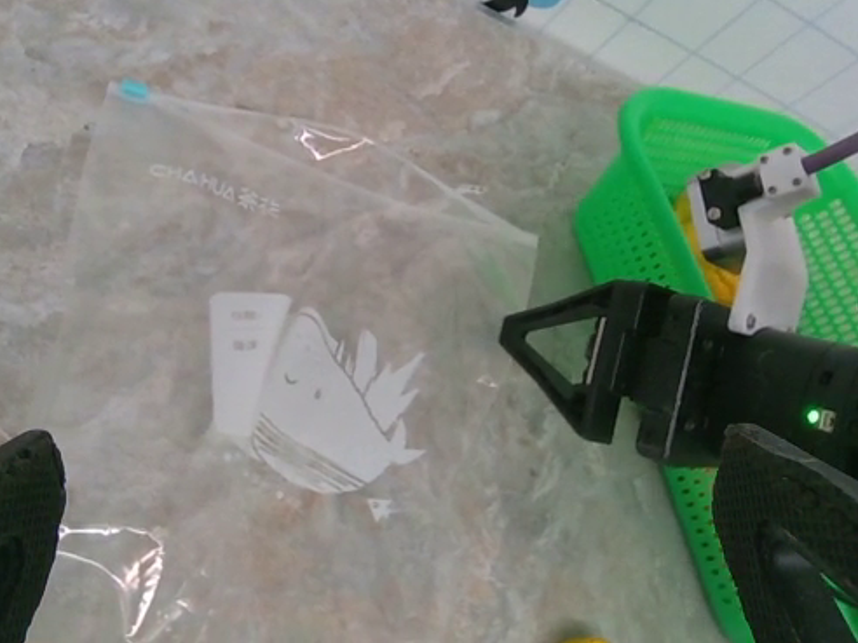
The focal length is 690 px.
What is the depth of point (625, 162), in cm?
42.6
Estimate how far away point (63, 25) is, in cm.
38.3
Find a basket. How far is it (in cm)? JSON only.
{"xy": [675, 135], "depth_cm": 48.1}
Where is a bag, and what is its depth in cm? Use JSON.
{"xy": [269, 387], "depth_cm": 33.4}
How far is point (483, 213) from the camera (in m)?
0.466
